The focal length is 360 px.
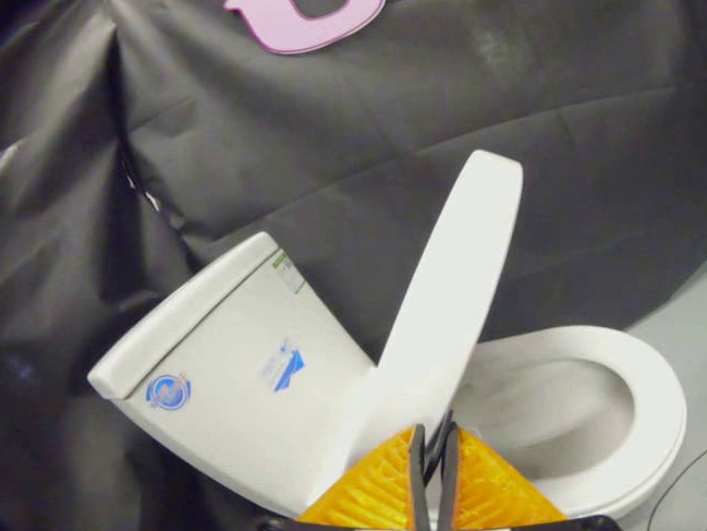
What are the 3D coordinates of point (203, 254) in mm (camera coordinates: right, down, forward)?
(-313, -31, 693)

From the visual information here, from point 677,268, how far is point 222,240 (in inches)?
41.80

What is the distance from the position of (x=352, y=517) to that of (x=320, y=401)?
0.387 meters

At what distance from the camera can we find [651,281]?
637 millimetres

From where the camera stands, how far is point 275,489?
0.320m

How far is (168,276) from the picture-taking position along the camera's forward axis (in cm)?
60.7

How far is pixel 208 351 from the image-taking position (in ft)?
1.160

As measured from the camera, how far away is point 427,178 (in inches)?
24.24

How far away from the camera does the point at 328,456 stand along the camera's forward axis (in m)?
0.397

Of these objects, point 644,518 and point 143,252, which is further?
point 143,252

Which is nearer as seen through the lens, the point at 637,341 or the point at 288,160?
the point at 637,341

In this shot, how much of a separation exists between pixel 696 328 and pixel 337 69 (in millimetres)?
1049

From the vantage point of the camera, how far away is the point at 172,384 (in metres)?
0.304

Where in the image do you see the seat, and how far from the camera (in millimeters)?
[654, 403], 228 millimeters

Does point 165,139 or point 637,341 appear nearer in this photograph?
point 637,341

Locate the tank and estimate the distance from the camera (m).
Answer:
(229, 371), 0.363 m

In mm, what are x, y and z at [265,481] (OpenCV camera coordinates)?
(-115, 262, 317)

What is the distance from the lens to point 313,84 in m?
0.572

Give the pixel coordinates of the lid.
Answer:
(447, 293)

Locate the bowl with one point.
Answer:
(545, 413)

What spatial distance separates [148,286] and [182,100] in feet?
1.372
